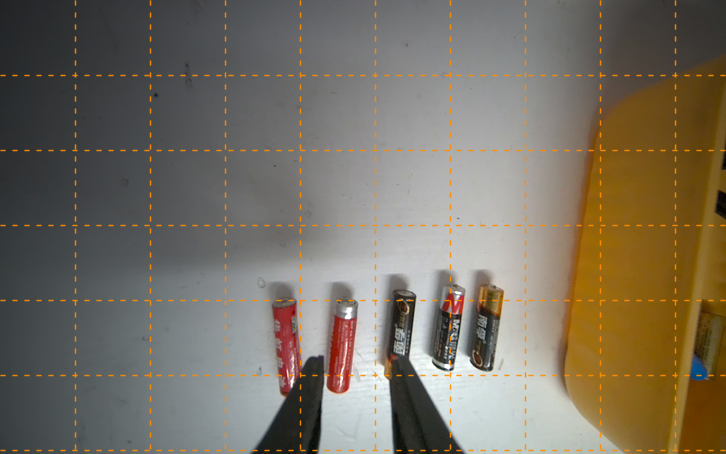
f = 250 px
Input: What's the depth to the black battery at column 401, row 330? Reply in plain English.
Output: 14.7cm or so.
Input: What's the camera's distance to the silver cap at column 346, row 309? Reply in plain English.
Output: It's 14.2cm away.
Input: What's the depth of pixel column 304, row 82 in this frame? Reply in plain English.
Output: Estimated at 14.3cm.
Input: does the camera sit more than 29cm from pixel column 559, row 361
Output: No
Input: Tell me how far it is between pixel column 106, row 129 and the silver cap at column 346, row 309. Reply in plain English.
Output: Approximately 15.0cm.
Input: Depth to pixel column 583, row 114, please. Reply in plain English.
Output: 17.7cm or so.
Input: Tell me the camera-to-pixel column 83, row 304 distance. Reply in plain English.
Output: Pixel column 83, row 304 sits about 12.9cm away.
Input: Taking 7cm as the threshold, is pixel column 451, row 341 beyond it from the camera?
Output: Yes
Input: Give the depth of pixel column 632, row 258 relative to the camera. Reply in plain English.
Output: Maybe 14.3cm.
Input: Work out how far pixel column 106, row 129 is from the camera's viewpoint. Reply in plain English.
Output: It's about 12.7cm away.
